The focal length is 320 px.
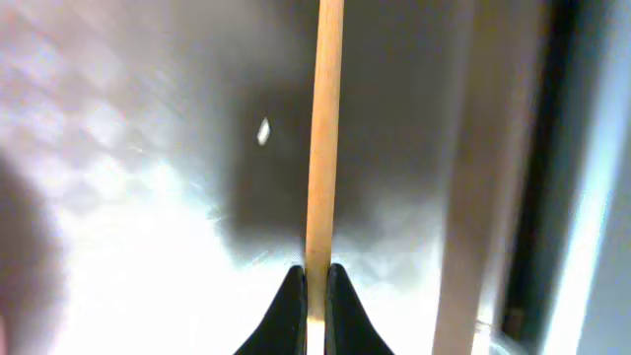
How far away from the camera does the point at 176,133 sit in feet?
0.356

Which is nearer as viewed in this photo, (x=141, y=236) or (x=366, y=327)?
(x=366, y=327)

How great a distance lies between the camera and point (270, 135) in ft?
0.360

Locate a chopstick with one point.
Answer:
(324, 129)

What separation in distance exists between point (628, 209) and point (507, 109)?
0.058 m

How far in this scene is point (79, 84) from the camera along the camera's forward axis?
105mm

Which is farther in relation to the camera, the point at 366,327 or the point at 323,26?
the point at 323,26

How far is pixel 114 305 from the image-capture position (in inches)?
4.60

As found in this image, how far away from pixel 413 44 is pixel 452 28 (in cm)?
1.4

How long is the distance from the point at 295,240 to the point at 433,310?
6.0cm

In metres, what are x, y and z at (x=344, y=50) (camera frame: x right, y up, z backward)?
(0.011, 0.042, -0.107)

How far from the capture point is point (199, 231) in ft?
0.374

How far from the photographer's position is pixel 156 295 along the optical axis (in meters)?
0.117

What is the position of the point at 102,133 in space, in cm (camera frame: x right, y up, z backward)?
(-7.1, 1.4, -10.7)

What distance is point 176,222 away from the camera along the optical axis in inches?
4.46

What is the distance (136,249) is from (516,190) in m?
0.139

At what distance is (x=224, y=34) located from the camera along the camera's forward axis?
104 millimetres
